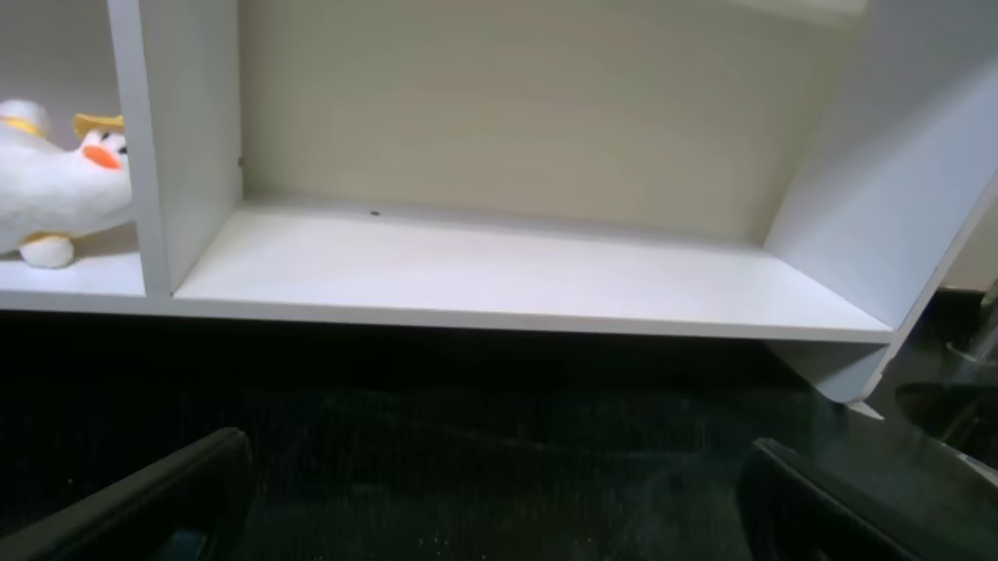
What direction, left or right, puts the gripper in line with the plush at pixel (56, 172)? Left.
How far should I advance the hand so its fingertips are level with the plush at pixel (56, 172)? Around 206 millimeters.
